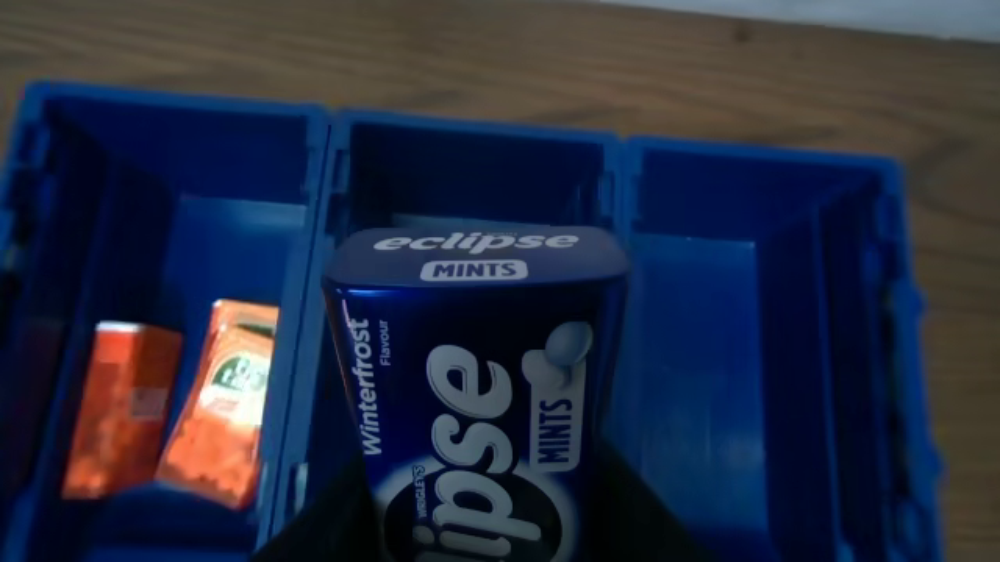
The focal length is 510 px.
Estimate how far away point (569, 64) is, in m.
0.286
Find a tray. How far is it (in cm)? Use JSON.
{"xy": [914, 314], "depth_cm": 17.3}
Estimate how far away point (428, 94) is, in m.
0.276
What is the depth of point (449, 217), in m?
0.257
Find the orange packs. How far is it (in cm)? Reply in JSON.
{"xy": [221, 397], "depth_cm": 20.7}
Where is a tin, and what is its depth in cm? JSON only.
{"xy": [477, 359], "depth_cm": 6.4}
